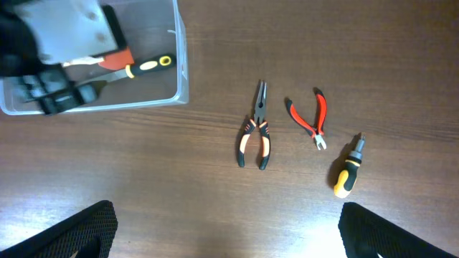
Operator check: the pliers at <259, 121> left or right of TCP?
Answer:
right
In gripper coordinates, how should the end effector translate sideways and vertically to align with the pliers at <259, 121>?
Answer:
5.8 cm right / 10.1 cm down
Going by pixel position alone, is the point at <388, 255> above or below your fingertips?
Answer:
below
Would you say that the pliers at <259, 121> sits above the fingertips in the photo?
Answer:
yes
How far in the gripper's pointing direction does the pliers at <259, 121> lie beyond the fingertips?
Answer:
33.6 cm
